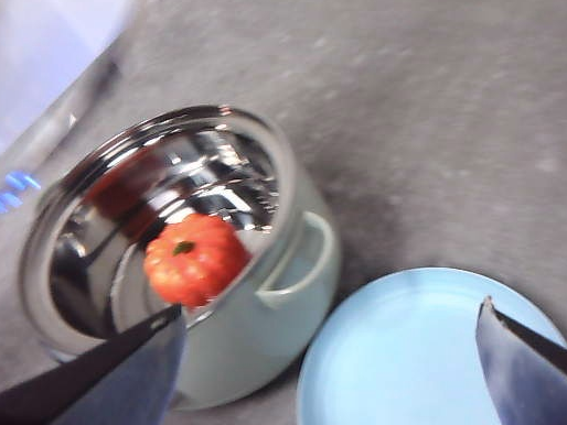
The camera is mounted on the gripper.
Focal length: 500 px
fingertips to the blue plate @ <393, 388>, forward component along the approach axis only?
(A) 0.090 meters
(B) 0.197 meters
(B)
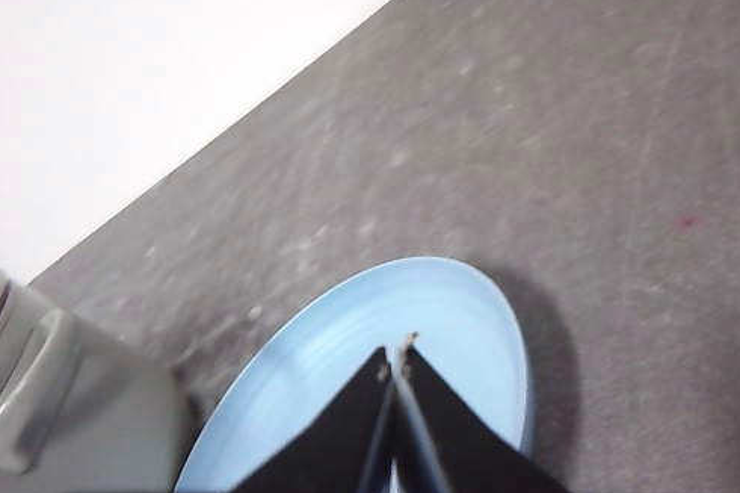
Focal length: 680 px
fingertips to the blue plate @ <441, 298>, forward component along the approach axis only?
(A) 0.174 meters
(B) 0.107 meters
(A)
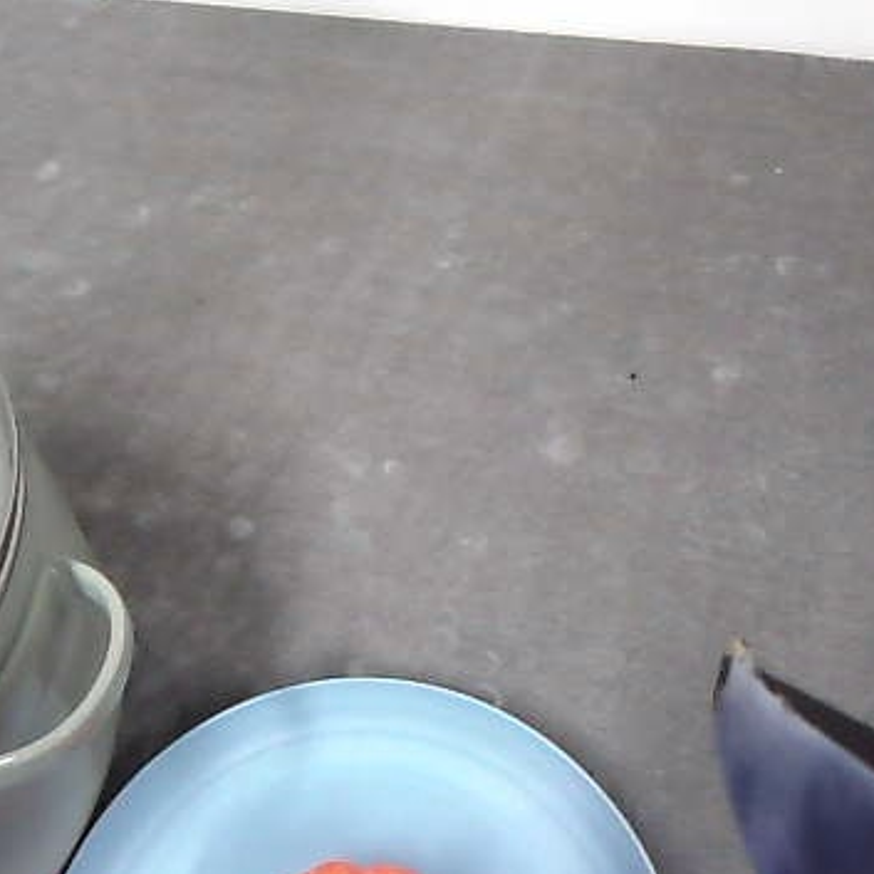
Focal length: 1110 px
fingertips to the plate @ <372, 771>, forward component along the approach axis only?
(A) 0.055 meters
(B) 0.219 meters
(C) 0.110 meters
(B)
